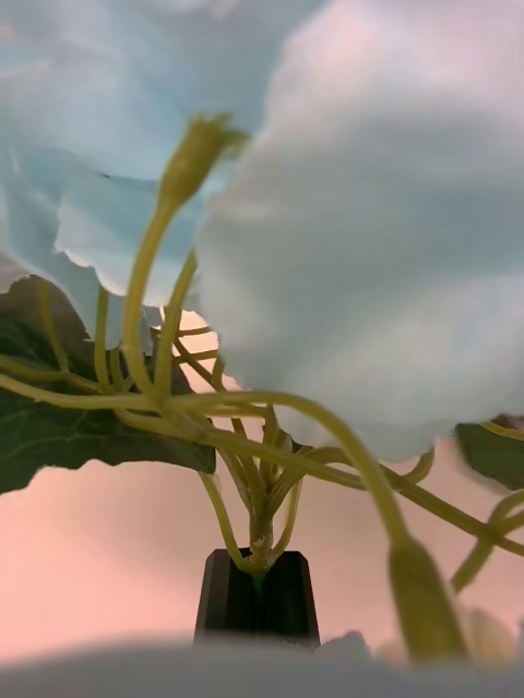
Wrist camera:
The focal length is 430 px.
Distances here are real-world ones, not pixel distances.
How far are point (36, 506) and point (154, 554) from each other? Measured in 3D, the distance from point (36, 506) to point (154, 554) is 7.5 cm.
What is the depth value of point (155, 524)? The picture puts point (155, 524) at a depth of 25.4 cm.
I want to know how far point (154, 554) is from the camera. From the look of it, point (154, 554) is 25.4 cm from the camera.
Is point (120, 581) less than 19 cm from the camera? Nope.
